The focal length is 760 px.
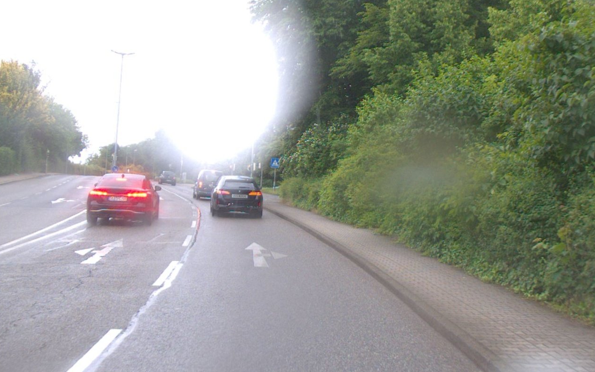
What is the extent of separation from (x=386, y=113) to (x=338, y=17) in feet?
37.6

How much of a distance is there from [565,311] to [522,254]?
7.00 feet

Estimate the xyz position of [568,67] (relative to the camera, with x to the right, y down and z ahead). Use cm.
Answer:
(344, -144, 952)

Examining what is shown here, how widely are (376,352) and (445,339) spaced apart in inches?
34.6

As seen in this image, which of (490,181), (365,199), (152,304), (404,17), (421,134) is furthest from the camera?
(404,17)

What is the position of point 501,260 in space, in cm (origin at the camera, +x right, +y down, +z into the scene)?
(308, 107, 1139)

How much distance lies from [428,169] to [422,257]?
7.30 feet

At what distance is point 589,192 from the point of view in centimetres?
817

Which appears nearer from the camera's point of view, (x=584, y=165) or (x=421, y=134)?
(x=584, y=165)

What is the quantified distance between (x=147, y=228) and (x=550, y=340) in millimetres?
15740

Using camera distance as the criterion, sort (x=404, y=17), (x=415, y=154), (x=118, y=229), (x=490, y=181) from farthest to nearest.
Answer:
1. (x=404, y=17)
2. (x=118, y=229)
3. (x=415, y=154)
4. (x=490, y=181)

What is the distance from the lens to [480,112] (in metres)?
15.2

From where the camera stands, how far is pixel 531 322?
7700mm

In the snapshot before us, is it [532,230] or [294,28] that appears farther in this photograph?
[294,28]

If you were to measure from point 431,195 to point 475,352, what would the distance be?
26.3 feet

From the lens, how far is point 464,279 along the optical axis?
432 inches

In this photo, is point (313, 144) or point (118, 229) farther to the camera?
point (313, 144)

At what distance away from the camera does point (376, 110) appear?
29.5m

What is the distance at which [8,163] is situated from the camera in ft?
217

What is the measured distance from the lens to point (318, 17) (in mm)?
38889

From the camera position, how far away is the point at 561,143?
9.70 meters

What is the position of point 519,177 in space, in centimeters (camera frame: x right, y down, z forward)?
(352, -12, 1192)

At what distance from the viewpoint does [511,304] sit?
8.93 metres
